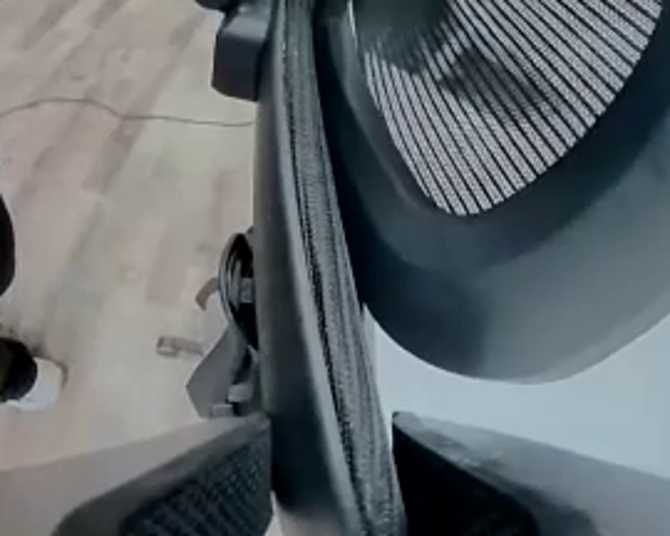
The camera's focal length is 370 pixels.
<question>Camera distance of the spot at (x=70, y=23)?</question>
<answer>119 cm</answer>
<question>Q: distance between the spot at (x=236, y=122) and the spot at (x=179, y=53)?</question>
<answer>46 cm</answer>
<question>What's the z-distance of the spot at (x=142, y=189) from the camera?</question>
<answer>109 cm</answer>
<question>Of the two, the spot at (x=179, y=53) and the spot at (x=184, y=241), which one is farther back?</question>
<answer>the spot at (x=179, y=53)</answer>
